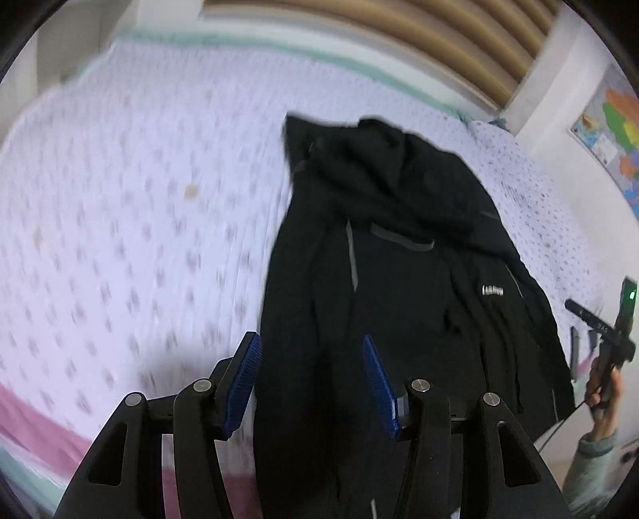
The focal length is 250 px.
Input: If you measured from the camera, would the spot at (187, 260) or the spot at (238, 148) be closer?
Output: the spot at (187, 260)
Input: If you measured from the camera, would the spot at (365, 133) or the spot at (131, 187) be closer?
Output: the spot at (131, 187)
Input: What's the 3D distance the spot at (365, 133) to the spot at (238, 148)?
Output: about 19.1cm
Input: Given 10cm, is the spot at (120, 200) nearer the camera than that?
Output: no
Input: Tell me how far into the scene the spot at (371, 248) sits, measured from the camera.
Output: about 29.5cm
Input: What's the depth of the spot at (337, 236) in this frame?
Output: about 28.9cm
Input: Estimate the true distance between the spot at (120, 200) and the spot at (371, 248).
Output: about 31.8cm
